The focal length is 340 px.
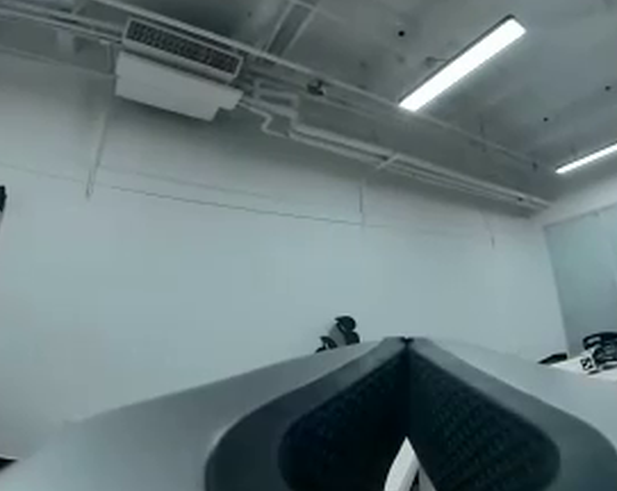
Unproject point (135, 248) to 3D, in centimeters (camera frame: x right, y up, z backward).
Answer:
(-331.4, -12.6, -671.9)

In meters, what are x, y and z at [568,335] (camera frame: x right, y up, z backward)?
(10.077, -4.089, -11.349)

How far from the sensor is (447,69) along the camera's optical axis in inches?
201.97

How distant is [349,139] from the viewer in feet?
24.822

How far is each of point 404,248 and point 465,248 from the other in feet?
8.683

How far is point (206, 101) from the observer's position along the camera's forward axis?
666.2 centimetres

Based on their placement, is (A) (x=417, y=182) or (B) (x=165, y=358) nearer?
(B) (x=165, y=358)

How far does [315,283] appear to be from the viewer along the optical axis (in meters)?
8.153

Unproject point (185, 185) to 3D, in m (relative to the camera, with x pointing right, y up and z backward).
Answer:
(-2.624, 1.210, -7.394)

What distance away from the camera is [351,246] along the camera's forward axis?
8779 mm

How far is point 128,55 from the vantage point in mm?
5499

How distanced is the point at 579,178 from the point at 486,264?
5682 mm

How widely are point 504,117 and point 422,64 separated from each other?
415.6 cm

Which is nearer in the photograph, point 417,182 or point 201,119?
point 201,119

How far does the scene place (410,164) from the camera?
884.9cm

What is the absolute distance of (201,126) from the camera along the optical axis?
25.565 ft

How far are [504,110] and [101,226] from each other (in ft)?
36.511

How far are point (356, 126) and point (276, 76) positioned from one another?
2745 millimetres

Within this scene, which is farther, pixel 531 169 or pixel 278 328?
pixel 531 169

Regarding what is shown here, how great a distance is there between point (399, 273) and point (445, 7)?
22.235 feet

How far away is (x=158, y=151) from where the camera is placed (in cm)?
726.5
